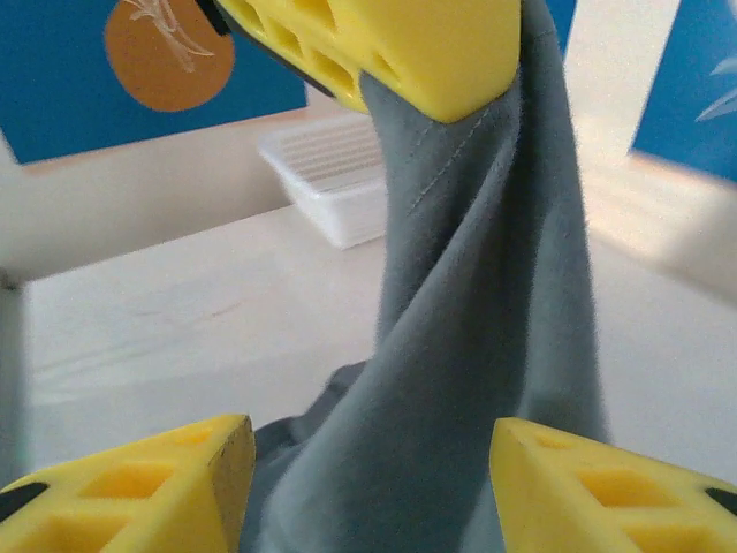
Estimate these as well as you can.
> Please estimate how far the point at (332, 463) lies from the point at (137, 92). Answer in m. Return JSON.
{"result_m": 0.648}
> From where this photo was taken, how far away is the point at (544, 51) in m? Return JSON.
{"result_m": 0.081}
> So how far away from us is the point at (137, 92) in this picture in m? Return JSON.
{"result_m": 0.599}
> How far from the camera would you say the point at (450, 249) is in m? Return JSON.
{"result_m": 0.089}
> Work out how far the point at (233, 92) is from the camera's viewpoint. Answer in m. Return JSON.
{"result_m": 0.663}
